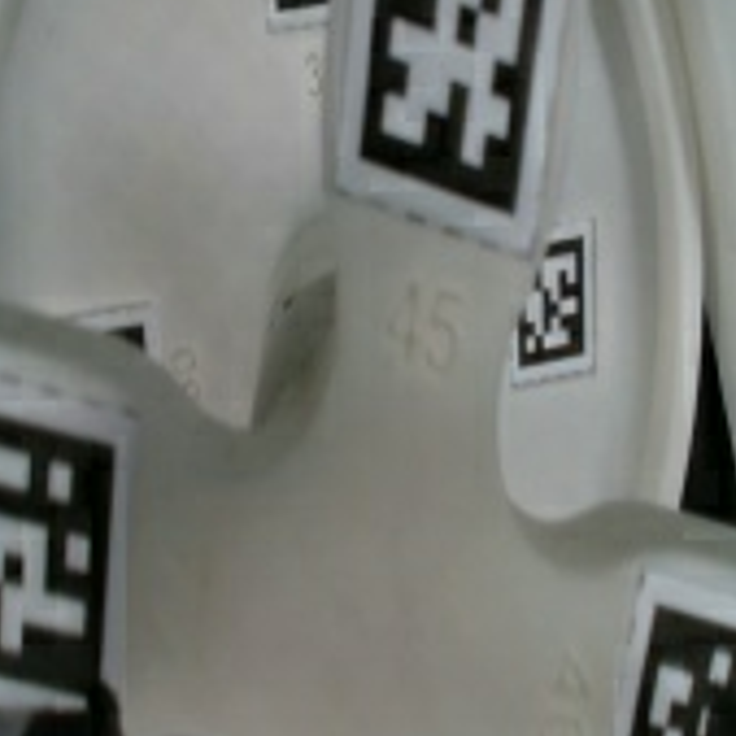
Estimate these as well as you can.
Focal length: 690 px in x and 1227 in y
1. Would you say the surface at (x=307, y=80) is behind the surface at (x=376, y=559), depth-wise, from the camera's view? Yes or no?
Yes.
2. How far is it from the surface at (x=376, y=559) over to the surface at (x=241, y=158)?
Close to 4.5 inches.
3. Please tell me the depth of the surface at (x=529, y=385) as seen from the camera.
Roughly 7.9 inches from the viewpoint.
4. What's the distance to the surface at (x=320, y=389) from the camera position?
About 3.4 inches from the camera.
